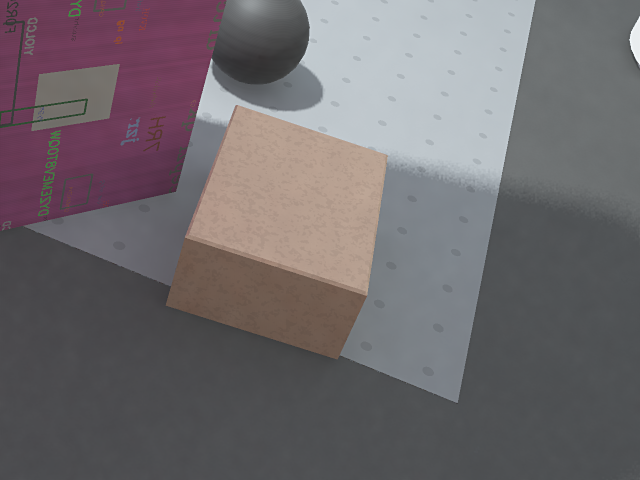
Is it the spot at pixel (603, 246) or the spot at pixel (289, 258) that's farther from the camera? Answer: the spot at pixel (603, 246)
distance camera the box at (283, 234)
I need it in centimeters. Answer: 28cm
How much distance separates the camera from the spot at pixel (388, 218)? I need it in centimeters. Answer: 35cm
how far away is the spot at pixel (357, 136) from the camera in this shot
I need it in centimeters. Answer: 38cm
